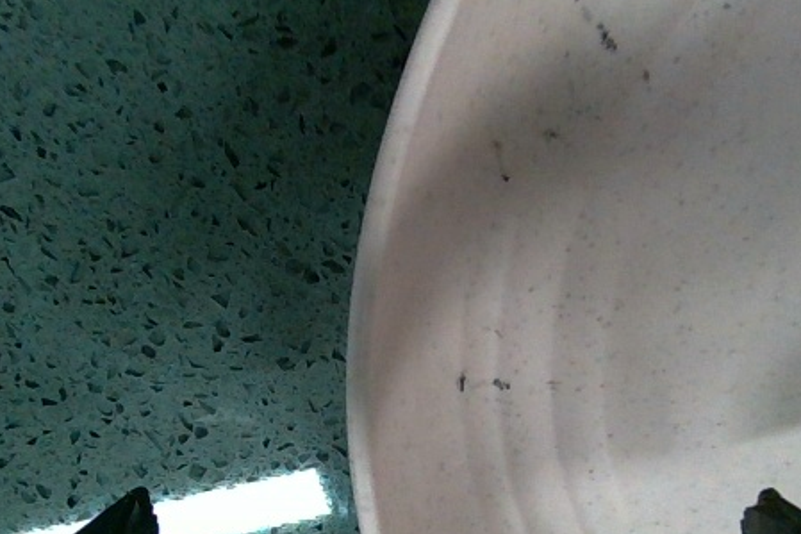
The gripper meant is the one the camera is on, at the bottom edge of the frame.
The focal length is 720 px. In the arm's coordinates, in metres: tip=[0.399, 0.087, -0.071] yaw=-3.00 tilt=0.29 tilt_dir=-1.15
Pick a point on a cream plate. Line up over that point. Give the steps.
Cream plate: at (657, 284)
Going straight down, the gripper lands at: (446, 504)
Error right in the image: about 0.032 m
Error up in the image: about 0.032 m
Image right, in the arm's axes = (cos(yaw), sin(yaw)) = (cos(-3.00), sin(-3.00)) = (-0.990, -0.141)
Image up, in the arm's axes = (-sin(yaw), cos(yaw)) = (0.141, -0.990)
Move = error right * image right + error up * image up = 0.032 * (-0.990, -0.141) + 0.032 * (0.141, -0.990) = (-0.027, -0.036) m
Goal = tip + move = (0.399, 0.087) + (-0.027, -0.036) = (0.372, 0.051) m
Distance to move = sqrt((-0.027)^2 + (-0.036)^2) = 0.045 m
Lined up to begin with (within 0.02 m)? 0.045 >= 0.02, so no
